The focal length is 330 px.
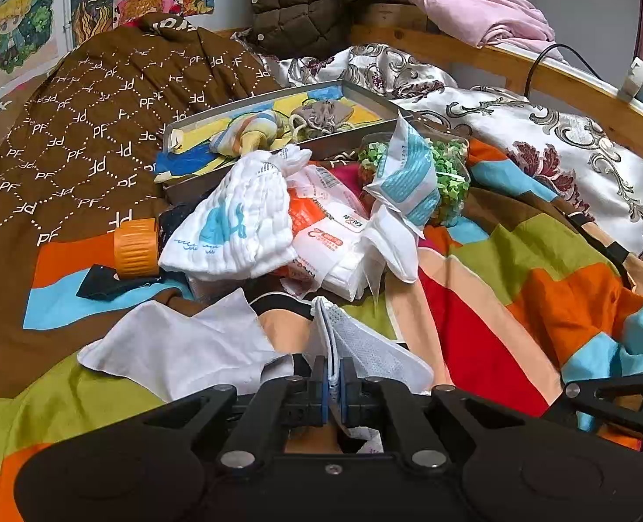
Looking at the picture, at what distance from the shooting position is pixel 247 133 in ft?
1.273

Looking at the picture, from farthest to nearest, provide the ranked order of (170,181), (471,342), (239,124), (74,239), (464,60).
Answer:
(464,60) > (239,124) > (170,181) > (74,239) > (471,342)

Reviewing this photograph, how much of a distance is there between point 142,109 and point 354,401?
2.144 feet

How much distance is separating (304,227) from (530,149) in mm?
344

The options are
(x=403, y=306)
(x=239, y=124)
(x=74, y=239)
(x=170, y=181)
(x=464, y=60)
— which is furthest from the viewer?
(x=464, y=60)

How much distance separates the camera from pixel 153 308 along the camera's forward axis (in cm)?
18.2

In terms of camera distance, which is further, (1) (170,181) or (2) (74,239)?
(1) (170,181)

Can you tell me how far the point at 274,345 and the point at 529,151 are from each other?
1.345 ft

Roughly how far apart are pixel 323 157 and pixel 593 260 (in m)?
0.352

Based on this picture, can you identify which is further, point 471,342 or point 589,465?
point 471,342

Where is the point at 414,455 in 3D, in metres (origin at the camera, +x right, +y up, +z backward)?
(0.019, -0.040, -0.057)

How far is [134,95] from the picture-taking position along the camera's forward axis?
51.5cm

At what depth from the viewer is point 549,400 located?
184 millimetres

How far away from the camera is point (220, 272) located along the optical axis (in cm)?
24.1

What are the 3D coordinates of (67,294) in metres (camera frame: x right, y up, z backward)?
(-0.239, -0.025, -0.238)

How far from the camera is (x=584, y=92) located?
0.355m

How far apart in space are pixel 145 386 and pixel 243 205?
14.8 cm

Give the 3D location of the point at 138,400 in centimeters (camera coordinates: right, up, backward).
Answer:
(-11.7, -8.4, -16.9)

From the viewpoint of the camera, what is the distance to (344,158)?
42.5cm

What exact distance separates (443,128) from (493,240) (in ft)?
0.687

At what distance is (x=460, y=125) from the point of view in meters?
0.442

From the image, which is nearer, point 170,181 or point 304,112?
point 170,181

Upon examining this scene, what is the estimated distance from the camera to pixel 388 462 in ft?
0.186
